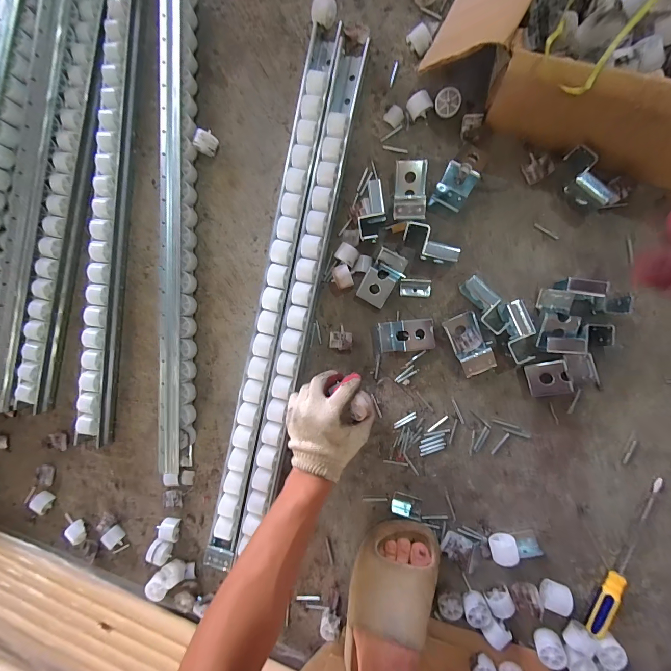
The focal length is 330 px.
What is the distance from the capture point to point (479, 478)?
0.489 meters

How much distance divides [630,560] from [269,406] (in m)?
0.545

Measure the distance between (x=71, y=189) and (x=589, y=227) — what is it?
0.806 m

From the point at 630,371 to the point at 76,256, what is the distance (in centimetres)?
88.5

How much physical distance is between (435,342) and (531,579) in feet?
1.193

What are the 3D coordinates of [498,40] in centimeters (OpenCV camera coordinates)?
(18.6, -33.6, 37.7)

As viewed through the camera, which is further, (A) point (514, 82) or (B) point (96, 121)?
(B) point (96, 121)

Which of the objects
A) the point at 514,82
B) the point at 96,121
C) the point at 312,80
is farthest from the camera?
the point at 96,121

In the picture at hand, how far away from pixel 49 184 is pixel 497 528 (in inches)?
34.84

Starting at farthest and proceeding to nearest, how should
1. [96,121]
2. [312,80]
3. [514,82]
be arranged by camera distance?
[96,121] → [312,80] → [514,82]

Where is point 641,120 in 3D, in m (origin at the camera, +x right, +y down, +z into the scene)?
(0.336, -0.237, 0.364)

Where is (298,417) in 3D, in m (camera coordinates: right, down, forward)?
(-0.049, 0.107, 0.432)

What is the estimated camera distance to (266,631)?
327 millimetres

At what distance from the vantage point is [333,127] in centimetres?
47.8

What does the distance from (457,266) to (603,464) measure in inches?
13.44

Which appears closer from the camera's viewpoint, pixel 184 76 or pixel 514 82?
pixel 514 82

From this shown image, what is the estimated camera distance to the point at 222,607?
1.069ft

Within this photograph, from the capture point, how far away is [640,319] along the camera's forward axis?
1.488ft

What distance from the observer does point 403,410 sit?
1.657 ft

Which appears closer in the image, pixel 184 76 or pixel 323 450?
pixel 323 450

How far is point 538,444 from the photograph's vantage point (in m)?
0.475

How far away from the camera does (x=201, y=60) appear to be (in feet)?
1.803

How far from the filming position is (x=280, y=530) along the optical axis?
0.385 m
